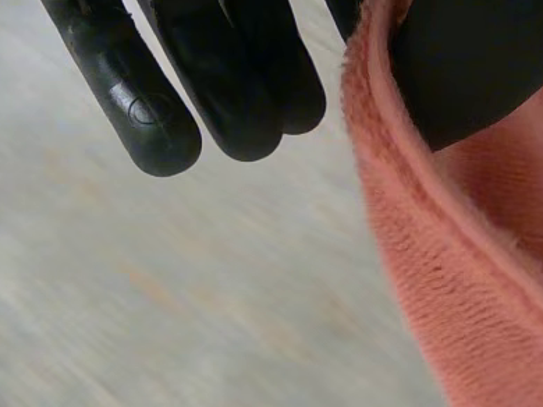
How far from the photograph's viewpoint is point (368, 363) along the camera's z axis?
0.552m

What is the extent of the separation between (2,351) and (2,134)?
26.0 cm

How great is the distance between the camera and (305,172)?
603 mm

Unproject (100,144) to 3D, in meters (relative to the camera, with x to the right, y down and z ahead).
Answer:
(-0.203, -0.072, 0.664)

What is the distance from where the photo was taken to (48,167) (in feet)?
2.211

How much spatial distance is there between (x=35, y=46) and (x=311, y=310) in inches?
19.19

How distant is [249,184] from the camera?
2.014ft

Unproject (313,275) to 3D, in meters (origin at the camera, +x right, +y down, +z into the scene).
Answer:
(0.045, 0.075, 0.580)

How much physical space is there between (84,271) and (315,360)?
27.9 centimetres

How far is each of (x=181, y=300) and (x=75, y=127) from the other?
252mm

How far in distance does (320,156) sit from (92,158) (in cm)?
27.4

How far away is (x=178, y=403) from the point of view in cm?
58.6

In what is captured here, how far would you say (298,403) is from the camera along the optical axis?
561 millimetres

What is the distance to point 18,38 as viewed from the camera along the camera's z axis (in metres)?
0.722

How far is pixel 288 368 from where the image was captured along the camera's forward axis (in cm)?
56.8

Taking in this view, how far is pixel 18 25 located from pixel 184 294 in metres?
0.427

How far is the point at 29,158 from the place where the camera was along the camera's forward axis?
683mm

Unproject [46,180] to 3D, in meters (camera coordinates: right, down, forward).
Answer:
(-0.268, -0.028, 0.671)
